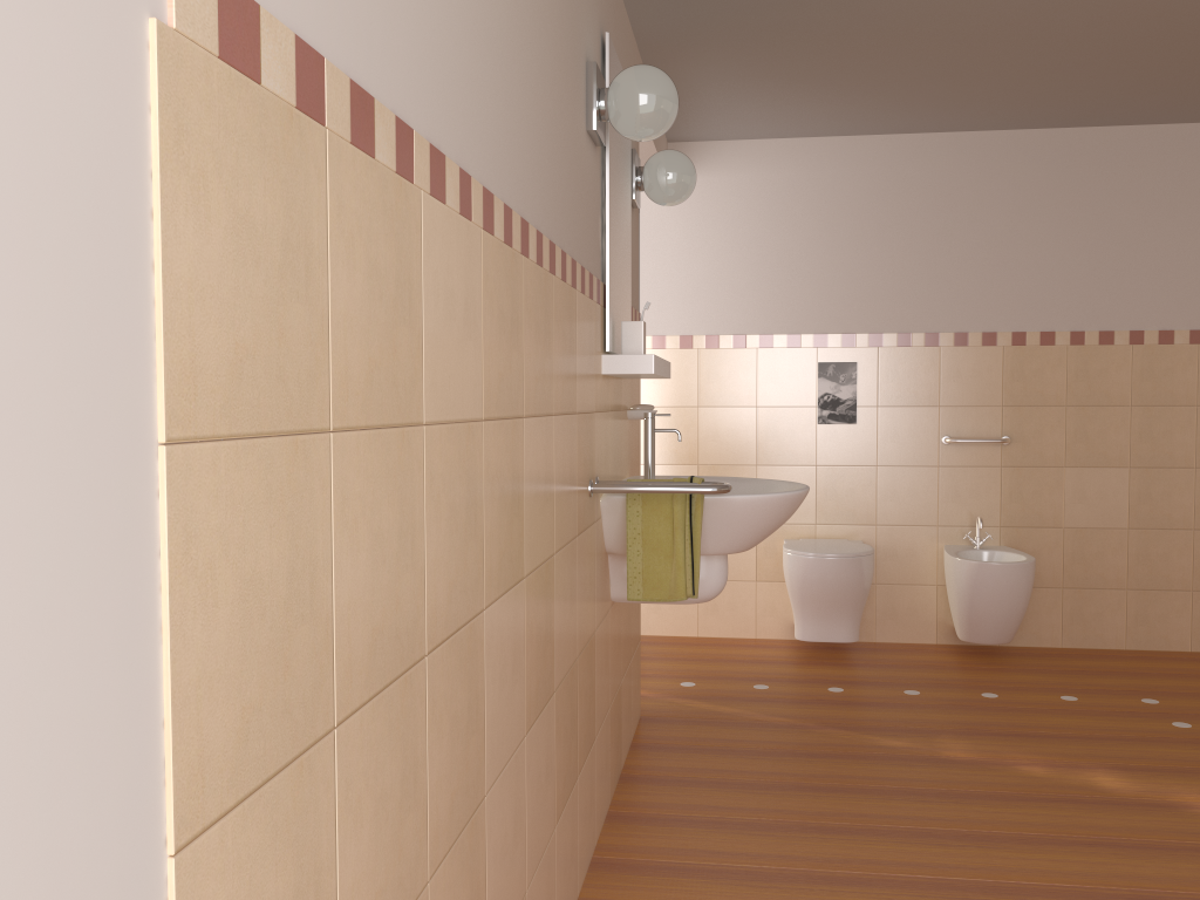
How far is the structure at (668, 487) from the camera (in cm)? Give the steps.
Endpoints: (587, 487), (731, 487)
Physical size ~ 34.1 cm
Apparent size = 731 - 587 = 144 px
Focal length ~ 1040 px
Depth = focal length * physical size / apparent size = 1040 * 34.1 / 144 = 246.3 cm
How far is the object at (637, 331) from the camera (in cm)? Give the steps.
Endpoints: (645, 303), (640, 354)
Physical size ~ 13.7 cm
Apparent size = sqrt((645 - 640)**2 + (354 - 303)**2) = 51 px
Depth = focal length * physical size / apparent size = 1040 * 13.7 / 51 = 279.4 cm
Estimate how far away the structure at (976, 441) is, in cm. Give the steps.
Endpoints: (940, 439), (1010, 439)
Physical size ~ 30.8 cm
Apparent size = 1010 - 940 = 70 px
Depth = focal length * physical size / apparent size = 1040 * 30.8 / 70 = 457.6 cm
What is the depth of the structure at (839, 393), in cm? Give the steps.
Endpoints: (837, 362), (836, 424)
Physical size ~ 27.7 cm
Apparent size = sqrt((837 - 836)**2 + (424 - 362)**2) = 62 px
Depth = focal length * physical size / apparent size = 1040 * 27.7 / 62 = 464.6 cm
